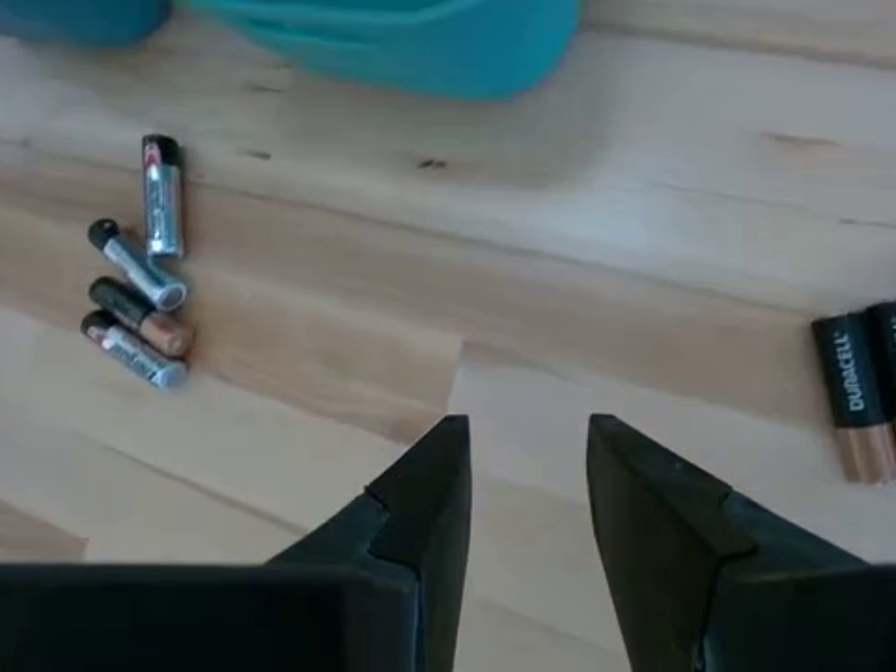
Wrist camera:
Question: If the silvery battery at column 163, row 152 and the copper-tipped battery at column 842, row 342 swapped places, would the silvery battery at column 163, row 152 end up farther right in the picture?
Answer: Yes

Question: Suppose the copper-tipped battery at column 842, row 342 is centered in the frame; which way should the camera turn to center the silvery battery at column 163, row 152 instead, right or left?
Answer: Left

Question: If the image is covered over from the top downward, is the copper-tipped battery at column 842, row 342 hidden before the silvery battery at column 163, row 152?
Answer: No

Question: Suppose the silvery battery at column 163, row 152 and the copper-tipped battery at column 842, row 342 were aligned directly in front of the lens, one behind the other. Which would hide the other, the copper-tipped battery at column 842, row 342 or the silvery battery at column 163, row 152?
Answer: The copper-tipped battery

Question: If you set aside whichever of the copper-tipped battery at column 842, row 342 and the silvery battery at column 163, row 152 is farther from the camera, is the copper-tipped battery at column 842, row 342 what remains?
Answer: Yes

